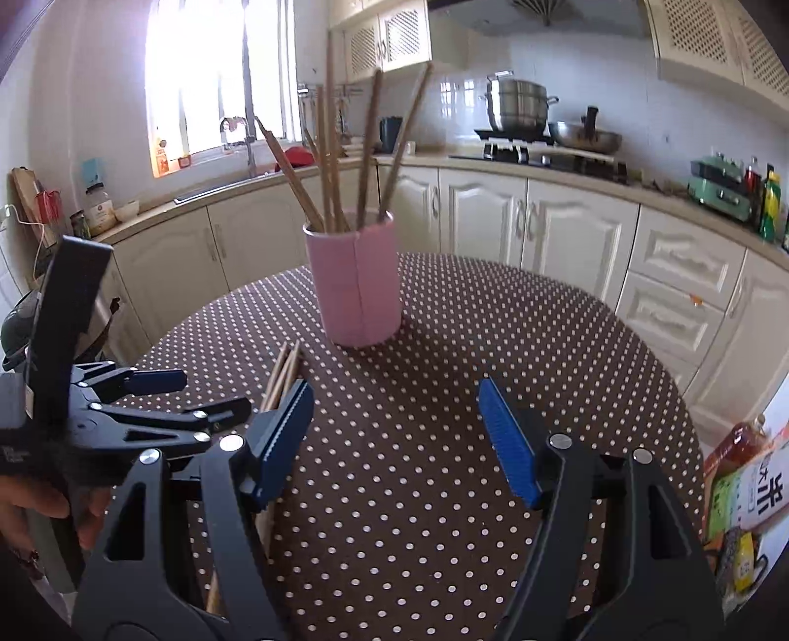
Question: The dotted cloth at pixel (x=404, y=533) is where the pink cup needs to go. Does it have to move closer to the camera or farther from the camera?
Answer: closer

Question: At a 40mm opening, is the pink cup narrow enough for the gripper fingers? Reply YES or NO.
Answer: NO

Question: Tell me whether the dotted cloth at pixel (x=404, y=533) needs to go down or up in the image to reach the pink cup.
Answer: up

